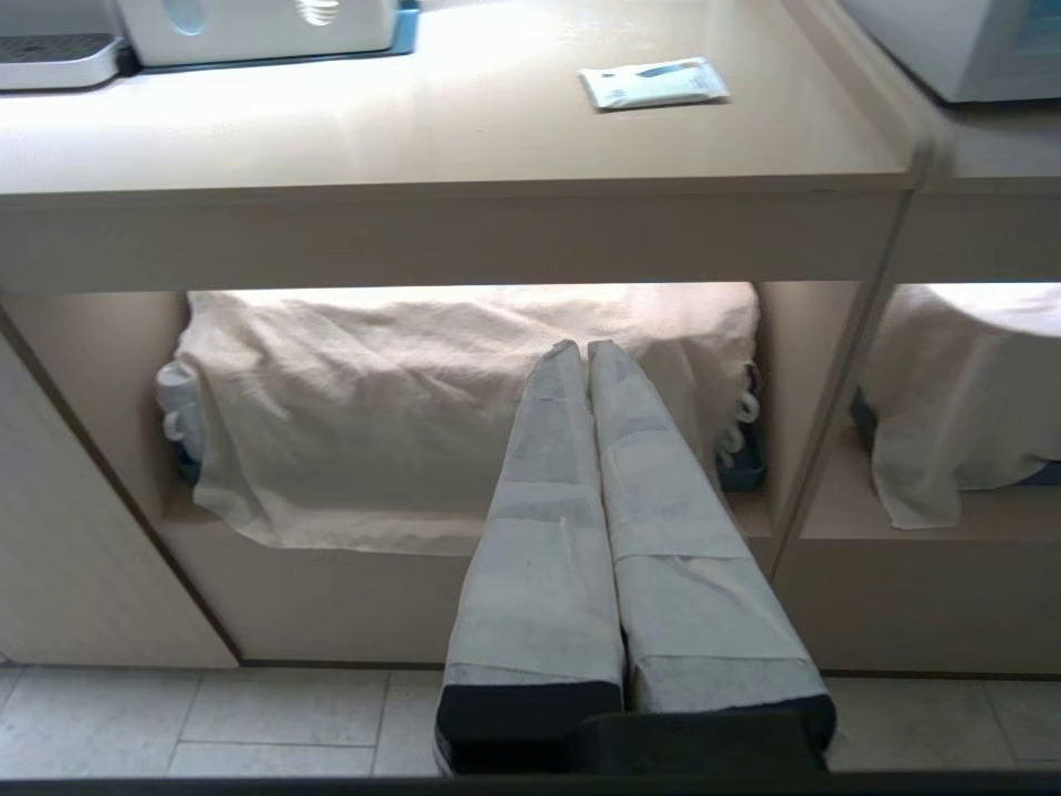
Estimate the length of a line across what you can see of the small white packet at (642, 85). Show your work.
Physical size ≈ 12.5 cm
Opposite edges: (588, 92), (720, 77)
Size in the image = √((720 - 588)² + (92 - 77)²) = 133 px
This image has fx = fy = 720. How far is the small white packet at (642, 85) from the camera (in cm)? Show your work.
Depth = focal length × physical size / size in the image = 720 × 12.5 / 133 = 67.7 cm
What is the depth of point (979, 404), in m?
0.849
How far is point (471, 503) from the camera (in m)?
0.938
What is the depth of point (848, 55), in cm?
66.6
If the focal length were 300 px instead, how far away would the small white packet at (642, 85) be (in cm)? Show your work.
Depth = focal length × physical size / size in the image = 300 × 12.5 / 133 = 28.2 cm
